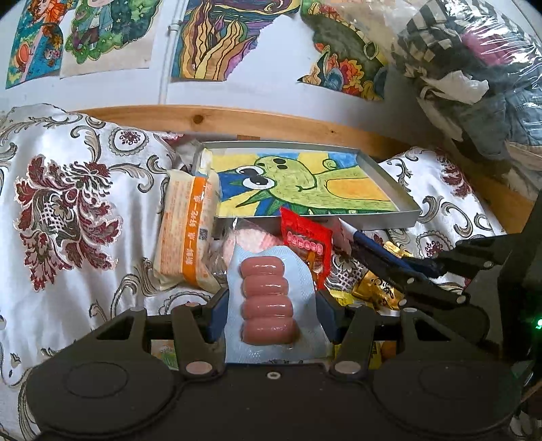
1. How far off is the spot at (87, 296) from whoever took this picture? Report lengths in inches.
7.0
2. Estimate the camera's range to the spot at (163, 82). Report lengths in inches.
17.8
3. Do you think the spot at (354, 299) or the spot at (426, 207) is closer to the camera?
spot at (354, 299)
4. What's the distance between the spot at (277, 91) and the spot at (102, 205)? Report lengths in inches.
17.8
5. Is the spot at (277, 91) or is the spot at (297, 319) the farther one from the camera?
spot at (277, 91)
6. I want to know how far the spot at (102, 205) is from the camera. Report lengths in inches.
9.6
